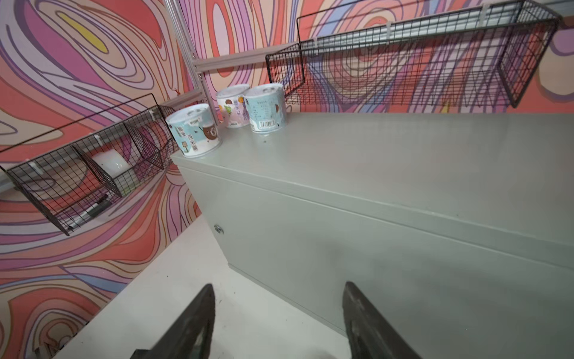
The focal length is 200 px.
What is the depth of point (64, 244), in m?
0.531
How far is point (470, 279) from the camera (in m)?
0.184
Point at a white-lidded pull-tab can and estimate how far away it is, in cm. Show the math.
Pixel: (264, 97)
Edge pixels: (248, 112), (285, 104)
Apparent size = sqrt((285 - 248)^2 + (112 - 104)^2) = 38 px
Real size ≈ 6.6 cm
Distance from the camera = focal length * real size / apparent size = 200 * 6.6 / 38 = 34.7 cm
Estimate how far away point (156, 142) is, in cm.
67.3
